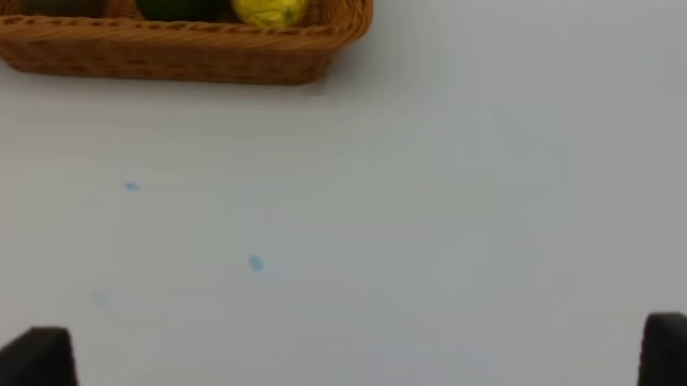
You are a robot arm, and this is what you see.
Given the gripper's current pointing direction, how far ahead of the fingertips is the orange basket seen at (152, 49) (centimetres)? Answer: 40.9cm.
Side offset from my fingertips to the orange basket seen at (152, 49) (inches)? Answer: 5.1in left.
